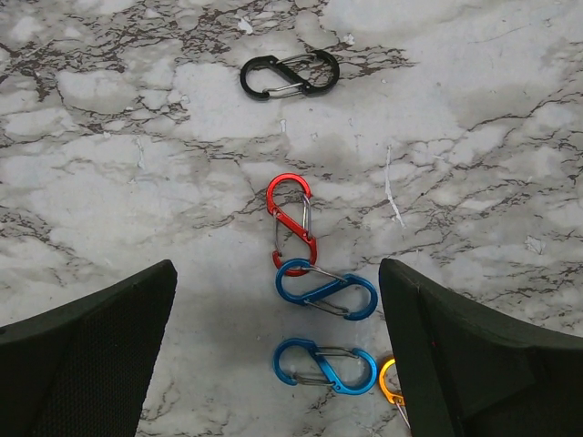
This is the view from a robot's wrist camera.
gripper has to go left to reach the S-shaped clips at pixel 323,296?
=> No.
